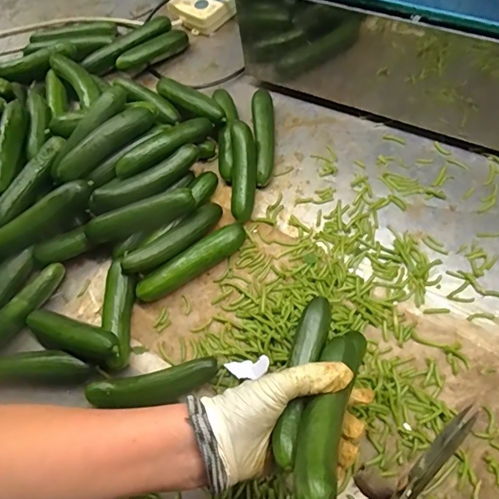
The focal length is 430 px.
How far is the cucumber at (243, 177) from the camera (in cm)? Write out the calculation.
Edge pixels: (243, 121), (243, 222)
Real size: about 12.4 cm
Size in the image = 222 - 121 = 101 px
Depth = focal length * real size / size in the image = 430 * 12.4 / 101 = 52.8 cm
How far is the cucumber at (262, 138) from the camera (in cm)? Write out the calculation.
Edge pixels: (261, 88), (267, 184)
Real size: about 12.8 cm
Size in the image = sqrt((267 - 261)^2 + (184 - 88)^2) = 96 px
Depth = focal length * real size / size in the image = 430 * 12.8 / 96 = 57.3 cm
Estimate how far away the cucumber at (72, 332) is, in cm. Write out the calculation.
Edge pixels: (26, 320), (116, 351)
Real size: about 10.2 cm
Size in the image = sqrt((116 - 26)^2 + (351 - 320)^2) = 95 px
Depth = focal length * real size / size in the image = 430 * 10.2 / 95 = 46.2 cm
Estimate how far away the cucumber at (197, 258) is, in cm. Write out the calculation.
Edge pixels: (136, 297), (244, 229)
Real size: about 14.7 cm
Size in the image = sqrt((244 - 136)^2 + (297 - 229)^2) = 128 px
Depth = focal length * real size / size in the image = 430 * 14.7 / 128 = 49.4 cm
